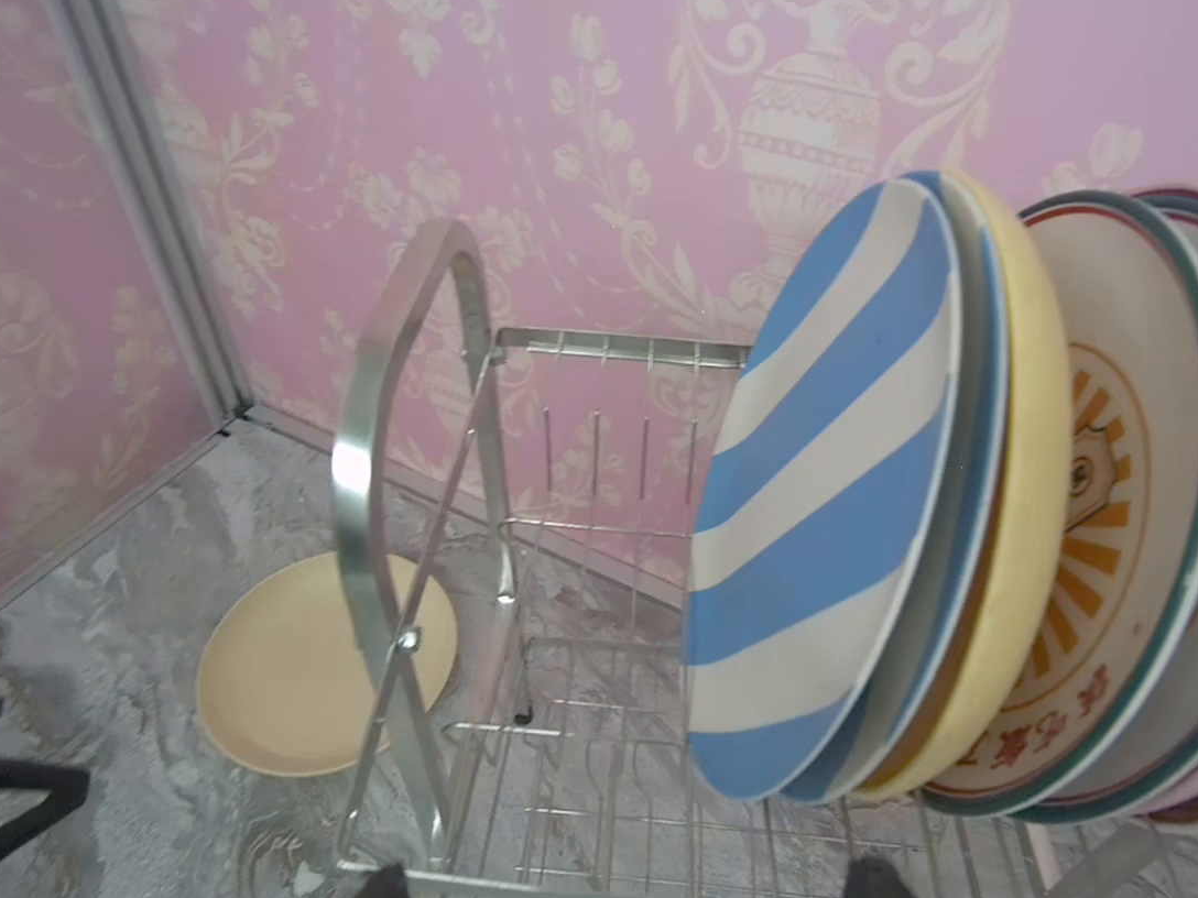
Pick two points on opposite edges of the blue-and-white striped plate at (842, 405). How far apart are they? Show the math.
True size ≈ 19.1 cm
Edges: (730, 796), (913, 182)
Size in the image = sqrt((913 - 730)^2 + (796 - 182)^2) = 641 px
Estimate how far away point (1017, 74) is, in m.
0.365
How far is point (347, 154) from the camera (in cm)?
59.6
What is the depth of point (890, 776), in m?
0.207
